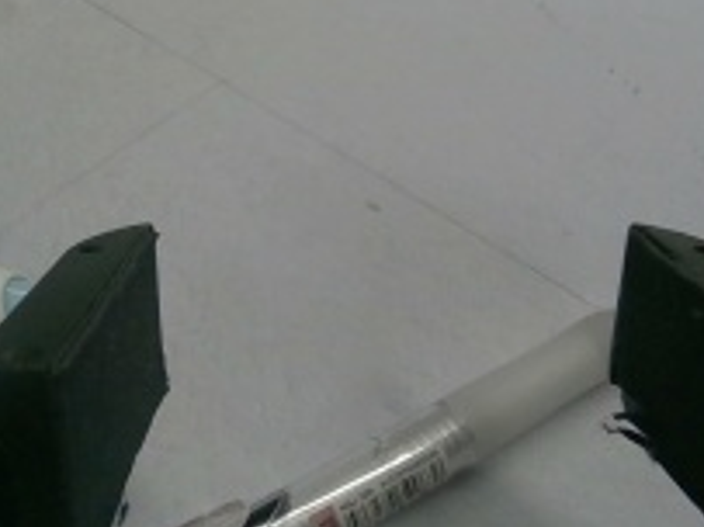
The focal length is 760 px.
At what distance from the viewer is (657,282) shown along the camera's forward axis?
0.295ft

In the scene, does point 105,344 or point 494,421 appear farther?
point 494,421

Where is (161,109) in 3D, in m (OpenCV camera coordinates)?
(-0.047, -0.038, 0.184)

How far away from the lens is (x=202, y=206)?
6.52 inches

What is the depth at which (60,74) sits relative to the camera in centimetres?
19.0

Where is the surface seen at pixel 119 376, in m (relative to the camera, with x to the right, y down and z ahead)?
(-0.025, 0.012, 0.081)

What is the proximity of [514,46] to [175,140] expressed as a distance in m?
0.097

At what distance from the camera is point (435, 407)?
13.0cm

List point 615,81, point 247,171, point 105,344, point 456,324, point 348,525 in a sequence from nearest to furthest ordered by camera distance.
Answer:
point 105,344 < point 348,525 < point 456,324 < point 247,171 < point 615,81

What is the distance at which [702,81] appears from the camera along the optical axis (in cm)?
20.4

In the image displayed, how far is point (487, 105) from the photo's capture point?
7.56 inches

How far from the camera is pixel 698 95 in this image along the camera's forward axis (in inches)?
7.87

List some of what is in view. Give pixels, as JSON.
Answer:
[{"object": "clear pen", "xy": [404, 459]}]

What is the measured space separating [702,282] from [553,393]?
0.186ft

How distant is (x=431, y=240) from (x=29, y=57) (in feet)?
0.385

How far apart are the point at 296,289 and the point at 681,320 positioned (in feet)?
0.275

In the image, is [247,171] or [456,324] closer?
[456,324]

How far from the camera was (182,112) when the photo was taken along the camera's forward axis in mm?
184
